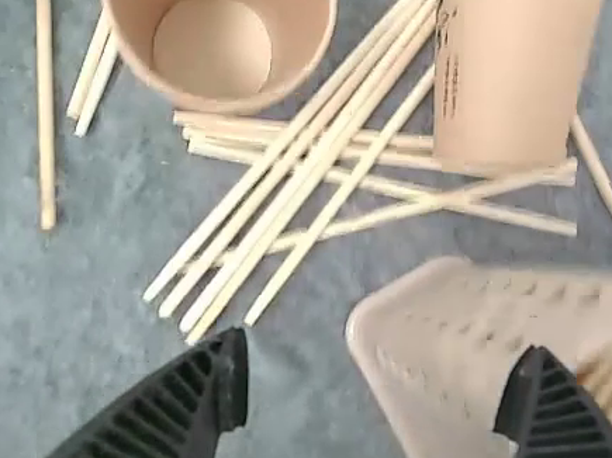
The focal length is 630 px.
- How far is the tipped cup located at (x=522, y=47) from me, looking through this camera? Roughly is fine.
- I'd say 243mm.
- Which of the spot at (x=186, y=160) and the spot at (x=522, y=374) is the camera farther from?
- That's the spot at (x=186, y=160).
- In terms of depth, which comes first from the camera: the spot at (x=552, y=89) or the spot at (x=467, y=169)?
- The spot at (x=552, y=89) is the nearer one.
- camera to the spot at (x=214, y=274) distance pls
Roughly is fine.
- I'd estimate 286mm.
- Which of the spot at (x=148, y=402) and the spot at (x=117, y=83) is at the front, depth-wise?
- The spot at (x=148, y=402) is closest.
